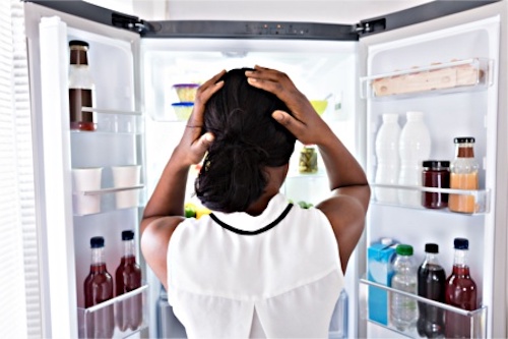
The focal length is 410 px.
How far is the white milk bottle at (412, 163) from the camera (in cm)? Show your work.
Edge pixels: (416, 111), (413, 207)
True size ~ 30.3 cm
Size in pixels = sqrt((416 - 413)**2 + (207 - 111)**2) = 96 px
Depth = focal length * true size / size in pixels = 410 * 30.3 / 96 = 129.4 cm
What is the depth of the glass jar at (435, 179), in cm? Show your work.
Edge pixels: (435, 160), (435, 208)
True size ~ 14.3 cm
Size in pixels = 208 - 160 = 48 px
Depth = focal length * true size / size in pixels = 410 * 14.3 / 48 = 122.1 cm
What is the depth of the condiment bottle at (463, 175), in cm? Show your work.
Edge pixels: (467, 136), (461, 212)
True size ~ 21.1 cm
Size in pixels = sqrt((467 - 461)**2 + (212 - 136)**2) = 76 px
Depth = focal length * true size / size in pixels = 410 * 21.1 / 76 = 113.8 cm
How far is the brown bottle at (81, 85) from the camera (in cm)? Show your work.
Edge pixels: (80, 40), (83, 130)
True size ~ 25.0 cm
Size in pixels = sqrt((83 - 80)**2 + (130 - 40)**2) = 90 px
Depth = focal length * true size / size in pixels = 410 * 25.0 / 90 = 113.9 cm
